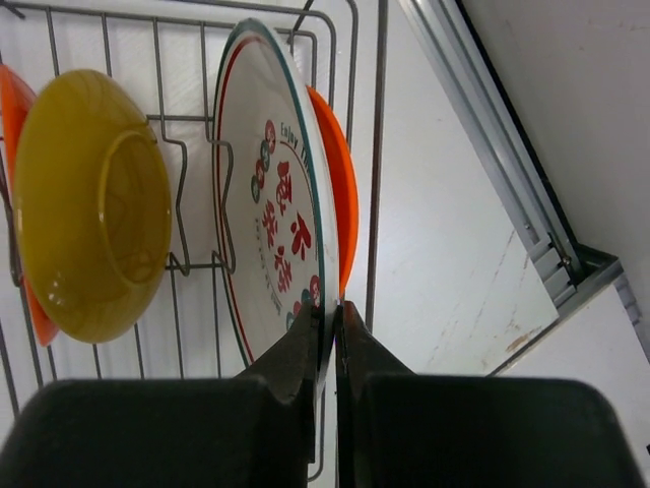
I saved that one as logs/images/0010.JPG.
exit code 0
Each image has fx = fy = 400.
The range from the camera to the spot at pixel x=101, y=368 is 32.5 cm.
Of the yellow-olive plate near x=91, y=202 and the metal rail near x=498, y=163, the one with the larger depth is the metal rail.
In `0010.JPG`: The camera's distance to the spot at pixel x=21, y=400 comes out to 31.6 cm.
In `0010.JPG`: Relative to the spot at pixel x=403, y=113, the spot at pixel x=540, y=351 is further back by 10.3 cm.
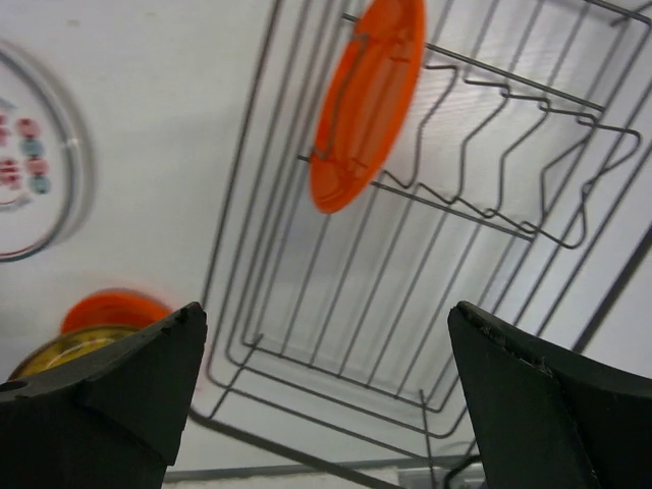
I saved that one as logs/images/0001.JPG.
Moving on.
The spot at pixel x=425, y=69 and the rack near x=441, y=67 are 1.2 cm apart.
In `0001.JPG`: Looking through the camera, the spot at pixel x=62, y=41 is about 33.6 cm away.
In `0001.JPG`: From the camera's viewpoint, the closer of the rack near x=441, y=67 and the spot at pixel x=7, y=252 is the rack near x=441, y=67.
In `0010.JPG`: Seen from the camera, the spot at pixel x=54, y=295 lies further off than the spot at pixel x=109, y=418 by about 14.4 cm.
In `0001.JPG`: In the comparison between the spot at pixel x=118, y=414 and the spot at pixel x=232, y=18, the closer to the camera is the spot at pixel x=118, y=414.
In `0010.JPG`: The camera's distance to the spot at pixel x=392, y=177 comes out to 34.8 cm.
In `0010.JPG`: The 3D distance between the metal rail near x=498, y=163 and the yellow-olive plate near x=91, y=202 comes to 35.6 cm.
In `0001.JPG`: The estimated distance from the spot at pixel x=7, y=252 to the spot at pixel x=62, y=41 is 20.3 cm.
